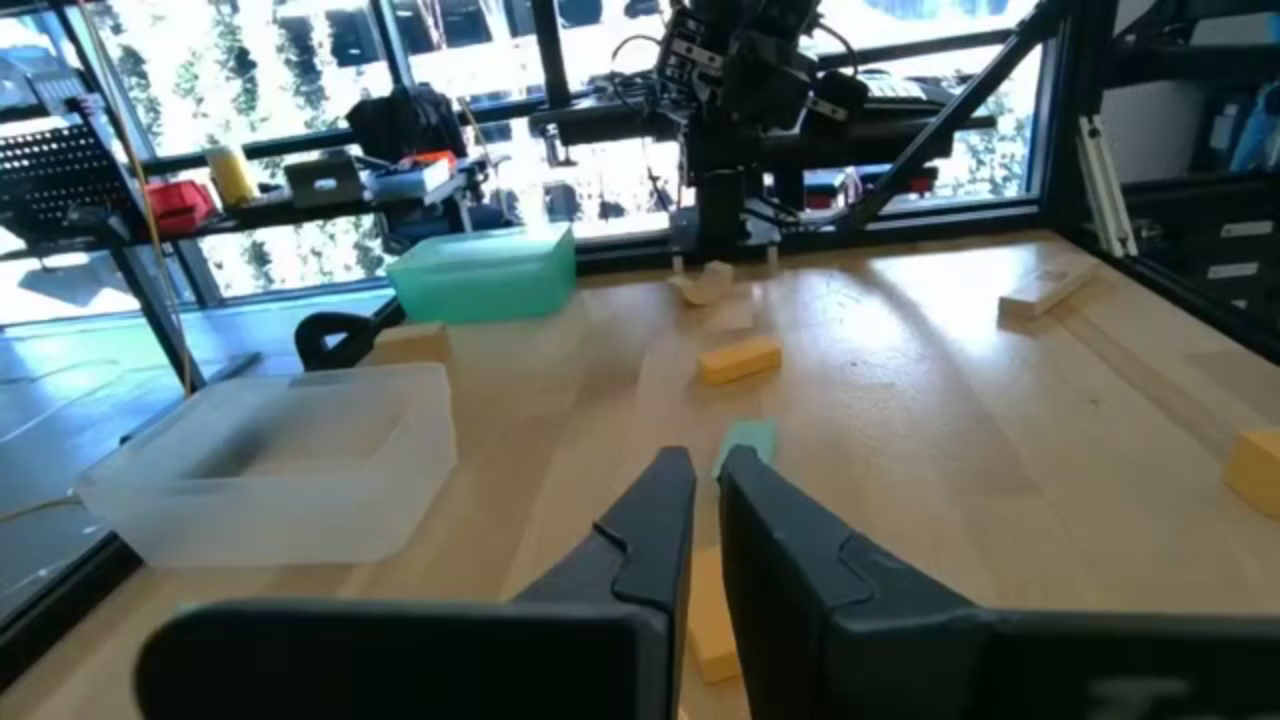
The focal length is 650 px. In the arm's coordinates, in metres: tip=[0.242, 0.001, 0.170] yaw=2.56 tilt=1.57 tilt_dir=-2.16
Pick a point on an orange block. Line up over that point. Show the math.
Orange block: at (711, 631)
Where the gripper would land: below the image
Gap right in the image ~ 0.000 m
Gap up in the image ~ 0.127 m
Image right, in the arm's axes = (cos(yaw), sin(yaw)) = (cos(2.56), sin(2.56)) = (-0.836, 0.549)
Image up, in the arm's axes = (-sin(yaw), cos(yaw)) = (-0.549, -0.836)
Move = gap right * image right + gap up * image up = 0.000 * (-0.836, 0.549) + 0.127 * (-0.549, -0.836) = (-0.070, -0.106) m
New position = tip + move = (0.242, 0.001) + (-0.070, -0.106) = (0.172, -0.105) m
Length of the move = sqrt((-0.070)**2 + (-0.106)**2) = 0.127 m
Lined up before moving (within 0.02 m)? 0.127 >= 0.02, so no
